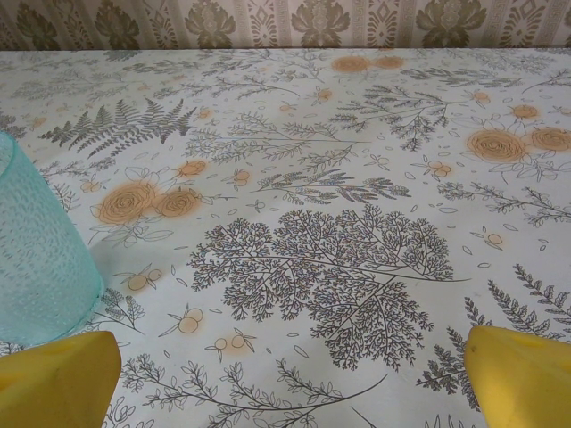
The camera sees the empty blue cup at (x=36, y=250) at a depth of 15 centimetres.
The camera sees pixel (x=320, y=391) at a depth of 16 centimetres.
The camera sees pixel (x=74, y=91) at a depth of 40 centimetres.
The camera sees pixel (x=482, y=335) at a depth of 9 centimetres.
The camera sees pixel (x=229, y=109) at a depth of 34 centimetres.
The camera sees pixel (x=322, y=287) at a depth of 20 centimetres.
